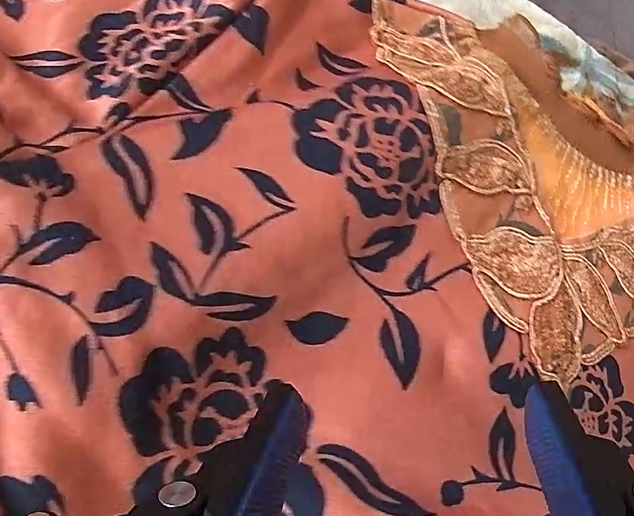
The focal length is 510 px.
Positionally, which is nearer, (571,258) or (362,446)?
(362,446)

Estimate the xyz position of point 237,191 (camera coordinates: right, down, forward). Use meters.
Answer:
(-0.031, -0.025, 0.195)

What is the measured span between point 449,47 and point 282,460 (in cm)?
23.7

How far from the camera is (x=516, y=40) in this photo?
0.885 ft

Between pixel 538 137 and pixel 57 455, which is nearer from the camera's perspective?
pixel 57 455

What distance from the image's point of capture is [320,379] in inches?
7.38

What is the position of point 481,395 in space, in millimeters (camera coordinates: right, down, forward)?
(69, 59, 207)

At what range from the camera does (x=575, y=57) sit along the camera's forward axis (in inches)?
12.69

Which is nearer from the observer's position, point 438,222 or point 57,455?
point 57,455

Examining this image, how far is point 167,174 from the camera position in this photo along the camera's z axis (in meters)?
0.186

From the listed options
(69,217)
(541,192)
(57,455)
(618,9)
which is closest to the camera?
(57,455)

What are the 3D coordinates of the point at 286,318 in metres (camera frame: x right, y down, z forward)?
(-0.012, 0.022, 0.191)

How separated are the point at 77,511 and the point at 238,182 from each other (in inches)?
5.15

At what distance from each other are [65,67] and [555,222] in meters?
0.250

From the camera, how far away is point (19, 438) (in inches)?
5.24

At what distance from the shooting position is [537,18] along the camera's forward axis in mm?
314

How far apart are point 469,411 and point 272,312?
3.58 inches

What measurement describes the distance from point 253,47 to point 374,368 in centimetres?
14.8

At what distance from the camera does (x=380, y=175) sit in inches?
8.49

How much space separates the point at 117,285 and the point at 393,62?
6.54 inches

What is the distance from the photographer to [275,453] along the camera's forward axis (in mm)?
93

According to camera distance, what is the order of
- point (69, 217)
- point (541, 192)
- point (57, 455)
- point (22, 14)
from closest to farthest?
point (57, 455), point (69, 217), point (22, 14), point (541, 192)

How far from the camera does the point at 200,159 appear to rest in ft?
0.630
